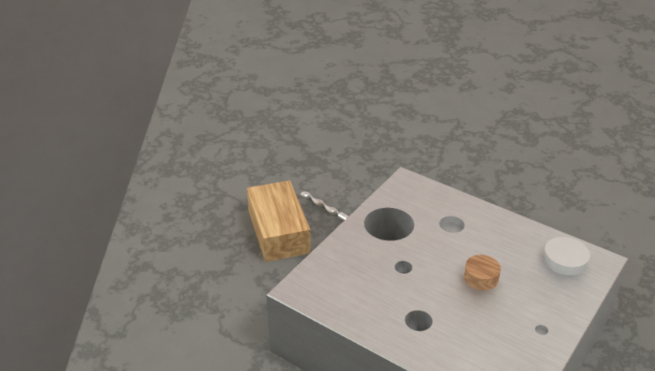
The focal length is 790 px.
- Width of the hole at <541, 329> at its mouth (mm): 8
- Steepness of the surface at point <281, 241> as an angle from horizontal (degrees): 90
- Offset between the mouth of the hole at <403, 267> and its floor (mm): 11
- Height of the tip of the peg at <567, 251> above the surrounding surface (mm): 8
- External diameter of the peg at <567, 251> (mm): 30
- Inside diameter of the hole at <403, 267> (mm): 12
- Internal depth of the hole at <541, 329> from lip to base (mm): 4
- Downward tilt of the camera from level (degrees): 38
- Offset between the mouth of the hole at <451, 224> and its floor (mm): 6
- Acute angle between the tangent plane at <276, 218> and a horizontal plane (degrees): 0
